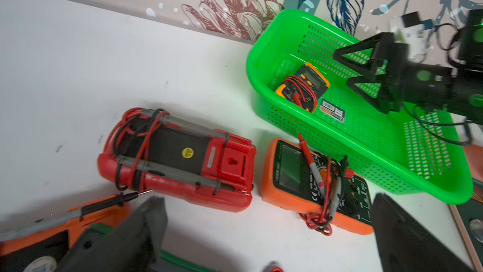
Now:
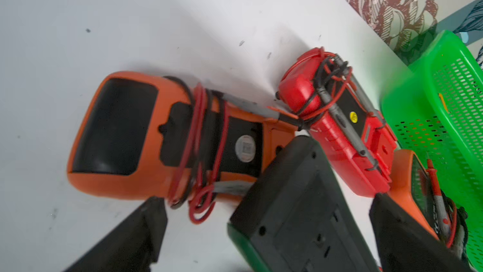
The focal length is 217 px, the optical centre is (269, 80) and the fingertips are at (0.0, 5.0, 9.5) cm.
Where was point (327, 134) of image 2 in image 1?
[160, 186]
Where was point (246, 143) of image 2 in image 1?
[37, 267]
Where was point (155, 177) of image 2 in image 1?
out of view
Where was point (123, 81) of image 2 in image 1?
out of view
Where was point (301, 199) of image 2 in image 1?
out of view
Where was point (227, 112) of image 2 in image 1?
out of view
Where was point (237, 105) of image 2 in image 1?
[14, 237]
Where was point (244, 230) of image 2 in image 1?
out of view
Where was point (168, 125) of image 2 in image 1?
out of view
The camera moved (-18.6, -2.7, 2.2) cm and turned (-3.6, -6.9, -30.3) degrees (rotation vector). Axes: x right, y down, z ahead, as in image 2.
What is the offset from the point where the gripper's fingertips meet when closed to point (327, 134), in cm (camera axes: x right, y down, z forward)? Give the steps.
Same point in image 1: (160, 186)
Lens distortion: small
Without the rotation = (160, 186) rotated by (3.6, 6.9, 30.3) degrees = (160, 108)
Shift in x = 160 - 327 = -167 px
Pixels from centre = 160 - 269 = -109 px
Depth = (focal length × move right - pixels from centre × move ahead) / shift = (217 × (-18.6) - (-109) × 2.2) / (-167) = (-4036.2 - (-239.8)) / (-167) = -3796.4 / (-167) = 22.7 cm
Right of the camera ≈ 6.1 cm
Down from the camera ≈ 5.3 cm
From the fingertips = (right, down, depth) - fingertips = (6.1, 5.3, 22.7) - (0.0, 5.0, 9.5) = (6.1, 0.3, 13.2) cm
Between the fingers? no
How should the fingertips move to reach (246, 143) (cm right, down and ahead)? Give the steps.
Same point in image 1: (37, 267)
Lens distortion: small
Without the rotation = (37, 267) rotated by (3.6, 6.9, 30.3) degrees = (44, 112)
Shift in x = 44 - 246 = -202 px
Pixels from centre = 44 - 269 = -225 px
Depth = (focal length × move right - pixels from centre × move ahead) / shift = (217 × (-18.6) - (-225) × 2.2) / (-202) = (-4036.2 - (-495)) / (-202) = -3541.2 / (-202) = 17.5 cm
Right of the camera ≈ -1.9 cm
Down from the camera ≈ 4.7 cm
From the fingertips = (right, down, depth) - fingertips = (-1.9, 4.7, 17.5) - (0.0, 5.0, 9.5) = (-1.9, -0.3, 8.0) cm
Between the fingers? no
